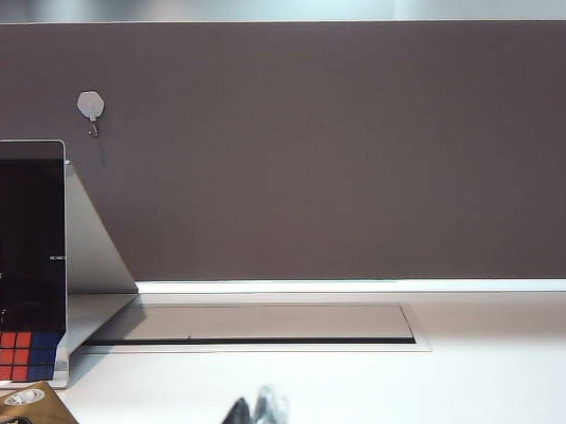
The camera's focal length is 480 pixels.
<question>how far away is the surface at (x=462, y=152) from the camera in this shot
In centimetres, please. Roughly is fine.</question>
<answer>59 cm</answer>
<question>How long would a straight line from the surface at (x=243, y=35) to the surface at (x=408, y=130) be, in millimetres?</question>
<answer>225 mm</answer>
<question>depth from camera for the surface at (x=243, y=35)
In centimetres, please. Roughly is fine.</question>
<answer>56 cm</answer>
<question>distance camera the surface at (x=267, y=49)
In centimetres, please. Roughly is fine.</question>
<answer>56 cm</answer>
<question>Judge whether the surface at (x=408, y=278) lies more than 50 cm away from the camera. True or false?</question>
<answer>True</answer>
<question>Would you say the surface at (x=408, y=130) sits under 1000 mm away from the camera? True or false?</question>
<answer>True</answer>
